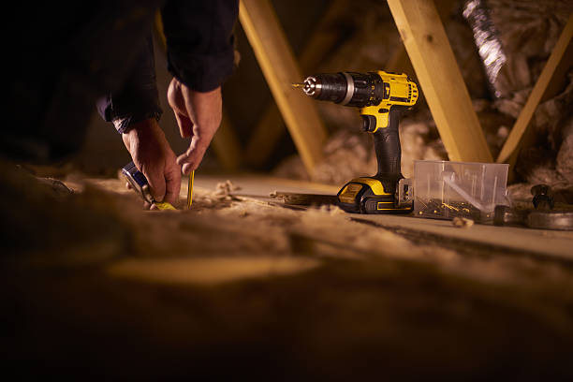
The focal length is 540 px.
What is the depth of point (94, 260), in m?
0.430
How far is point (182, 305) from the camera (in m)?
0.410
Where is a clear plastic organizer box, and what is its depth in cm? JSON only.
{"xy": [459, 189], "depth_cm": 74.3}
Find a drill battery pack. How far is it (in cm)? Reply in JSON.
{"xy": [374, 197], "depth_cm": 80.0}
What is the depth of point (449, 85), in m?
0.916
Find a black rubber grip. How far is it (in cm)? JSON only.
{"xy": [389, 145], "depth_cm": 82.9}
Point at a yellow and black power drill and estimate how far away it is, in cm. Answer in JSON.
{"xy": [383, 128], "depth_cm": 82.2}
